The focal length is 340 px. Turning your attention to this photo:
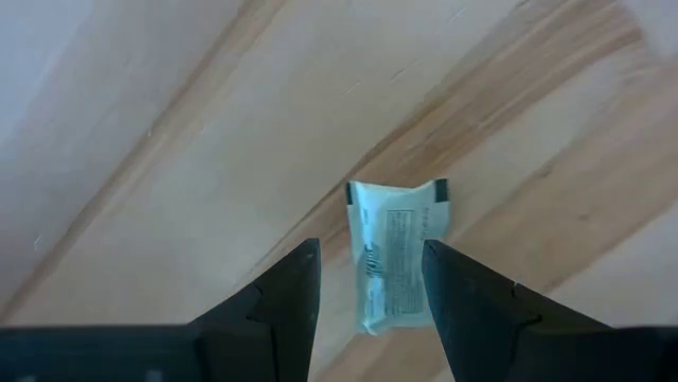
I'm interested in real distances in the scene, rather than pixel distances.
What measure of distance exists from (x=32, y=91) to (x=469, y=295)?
0.138 meters

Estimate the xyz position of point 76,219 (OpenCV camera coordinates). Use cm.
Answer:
(-9.3, 0.9, 11.9)

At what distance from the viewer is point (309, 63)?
0.333 ft

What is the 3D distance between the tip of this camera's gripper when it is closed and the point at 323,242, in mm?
20

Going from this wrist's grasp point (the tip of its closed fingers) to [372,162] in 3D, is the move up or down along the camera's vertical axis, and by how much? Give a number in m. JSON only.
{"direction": "up", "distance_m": 0.029}

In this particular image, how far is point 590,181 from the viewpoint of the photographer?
0.368 ft

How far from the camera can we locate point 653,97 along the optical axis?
0.339 ft

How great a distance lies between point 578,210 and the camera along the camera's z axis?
11.6 centimetres

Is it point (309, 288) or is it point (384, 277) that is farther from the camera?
point (384, 277)

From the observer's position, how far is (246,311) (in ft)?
0.204

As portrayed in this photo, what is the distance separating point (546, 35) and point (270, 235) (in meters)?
0.106

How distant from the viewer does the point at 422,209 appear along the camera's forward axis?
108 millimetres

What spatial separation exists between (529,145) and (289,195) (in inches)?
3.11

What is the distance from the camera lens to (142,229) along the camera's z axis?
0.395ft

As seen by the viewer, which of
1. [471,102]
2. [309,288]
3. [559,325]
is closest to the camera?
[559,325]

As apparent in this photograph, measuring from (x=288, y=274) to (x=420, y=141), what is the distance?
59 mm

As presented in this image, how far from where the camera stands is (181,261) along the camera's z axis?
0.124 metres

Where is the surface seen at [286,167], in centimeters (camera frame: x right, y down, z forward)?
(-1.8, -0.9, 11.2)

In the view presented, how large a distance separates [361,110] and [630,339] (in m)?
0.084

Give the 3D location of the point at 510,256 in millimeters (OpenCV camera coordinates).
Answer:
(60, 22, 122)

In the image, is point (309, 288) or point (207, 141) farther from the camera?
point (207, 141)

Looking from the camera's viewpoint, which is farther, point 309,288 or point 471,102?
point 471,102

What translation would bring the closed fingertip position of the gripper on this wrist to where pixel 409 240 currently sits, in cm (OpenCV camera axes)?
(1.2, -0.4, 0.2)

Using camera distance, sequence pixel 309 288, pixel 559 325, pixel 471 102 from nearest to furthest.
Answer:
pixel 559 325, pixel 309 288, pixel 471 102

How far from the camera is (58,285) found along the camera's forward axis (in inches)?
5.07

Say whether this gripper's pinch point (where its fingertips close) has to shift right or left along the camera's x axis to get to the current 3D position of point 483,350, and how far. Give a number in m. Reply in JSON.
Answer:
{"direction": "right", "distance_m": 0.019}

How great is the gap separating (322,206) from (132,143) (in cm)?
6.5
